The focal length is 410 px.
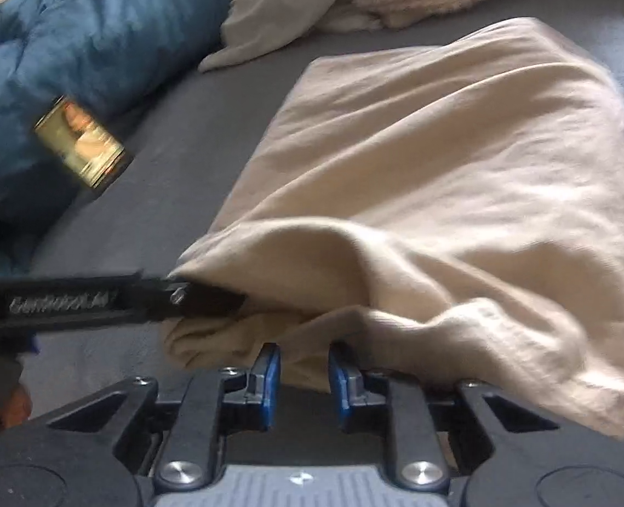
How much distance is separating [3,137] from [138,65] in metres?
0.251

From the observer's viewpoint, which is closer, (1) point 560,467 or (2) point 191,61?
(1) point 560,467

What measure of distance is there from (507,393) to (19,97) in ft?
2.292

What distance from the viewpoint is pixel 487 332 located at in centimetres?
9.4

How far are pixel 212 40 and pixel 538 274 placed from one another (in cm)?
68.1

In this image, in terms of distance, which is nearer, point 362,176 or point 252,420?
point 252,420

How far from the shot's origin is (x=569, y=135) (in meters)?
0.160

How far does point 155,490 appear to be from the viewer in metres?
0.051

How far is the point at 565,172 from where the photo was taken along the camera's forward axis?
0.499 ft

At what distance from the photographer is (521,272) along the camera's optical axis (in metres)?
0.136

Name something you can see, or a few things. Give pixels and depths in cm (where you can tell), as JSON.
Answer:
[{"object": "lit phone", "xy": [80, 144]}, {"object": "blue duvet", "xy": [64, 70], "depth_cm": 51.6}]

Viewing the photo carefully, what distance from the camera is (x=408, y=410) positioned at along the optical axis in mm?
74

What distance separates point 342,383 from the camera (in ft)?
0.311

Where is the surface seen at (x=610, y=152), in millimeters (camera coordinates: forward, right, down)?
(145, 135, -46)

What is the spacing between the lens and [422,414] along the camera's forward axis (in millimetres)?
72

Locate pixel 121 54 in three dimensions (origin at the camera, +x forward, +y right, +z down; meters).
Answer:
(0.557, -0.307, -0.326)

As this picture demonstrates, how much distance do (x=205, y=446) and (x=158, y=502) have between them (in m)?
0.015

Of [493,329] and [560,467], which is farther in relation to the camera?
[493,329]
